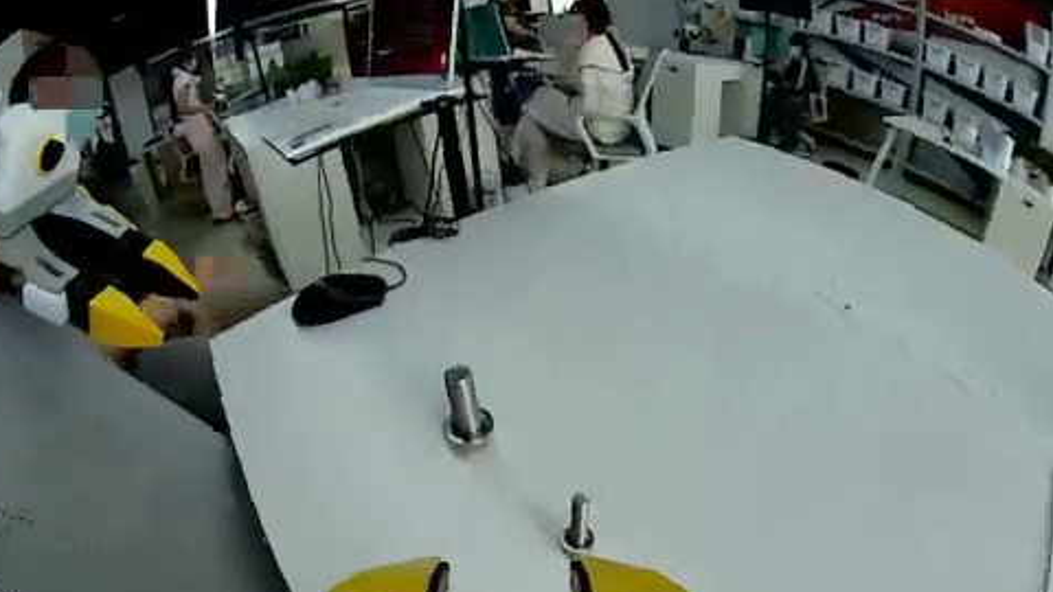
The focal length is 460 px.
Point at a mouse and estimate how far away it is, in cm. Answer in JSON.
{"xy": [334, 297], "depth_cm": 49.9}
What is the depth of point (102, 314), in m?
0.19
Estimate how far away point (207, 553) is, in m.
0.27
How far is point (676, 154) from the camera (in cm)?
82.7
